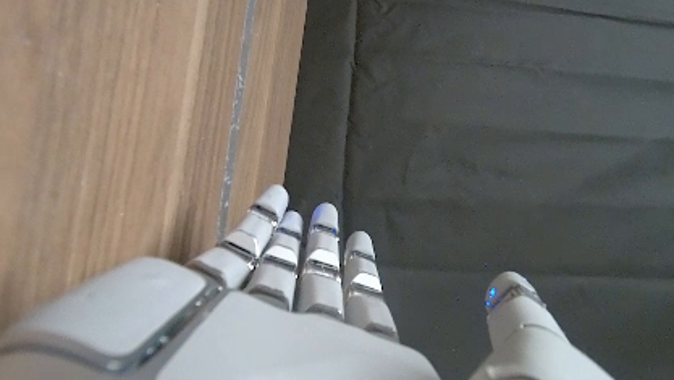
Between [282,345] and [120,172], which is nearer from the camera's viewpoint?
[282,345]

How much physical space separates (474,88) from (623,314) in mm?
396

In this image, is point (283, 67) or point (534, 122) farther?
point (534, 122)

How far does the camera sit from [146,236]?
0.16 meters

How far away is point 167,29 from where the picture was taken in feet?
0.54

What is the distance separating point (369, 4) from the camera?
1.804 ft

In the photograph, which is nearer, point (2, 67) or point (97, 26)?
point (2, 67)

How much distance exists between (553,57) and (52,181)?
627 mm

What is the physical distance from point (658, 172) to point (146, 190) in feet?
2.27

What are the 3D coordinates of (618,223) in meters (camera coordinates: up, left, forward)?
(-0.049, -0.434, 0.528)

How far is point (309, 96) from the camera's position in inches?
21.08

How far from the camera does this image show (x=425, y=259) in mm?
518

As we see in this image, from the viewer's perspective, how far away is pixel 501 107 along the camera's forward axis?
0.54 m

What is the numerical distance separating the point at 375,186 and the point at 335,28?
0.22 meters

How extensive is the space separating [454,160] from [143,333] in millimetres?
519

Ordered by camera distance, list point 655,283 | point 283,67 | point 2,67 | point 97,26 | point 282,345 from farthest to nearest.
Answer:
point 655,283 → point 283,67 → point 97,26 → point 2,67 → point 282,345

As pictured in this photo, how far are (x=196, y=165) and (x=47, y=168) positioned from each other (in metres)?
0.10

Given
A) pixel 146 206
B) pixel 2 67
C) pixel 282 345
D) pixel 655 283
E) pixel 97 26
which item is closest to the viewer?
pixel 282 345

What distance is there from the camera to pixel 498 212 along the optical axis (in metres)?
0.53

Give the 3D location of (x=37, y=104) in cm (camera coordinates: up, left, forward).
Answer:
(2.0, 7.8, 10.1)

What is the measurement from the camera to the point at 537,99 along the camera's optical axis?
1.776 feet

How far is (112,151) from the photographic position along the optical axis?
0.437ft

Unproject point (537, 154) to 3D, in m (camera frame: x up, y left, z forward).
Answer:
(0.048, -0.304, 0.534)
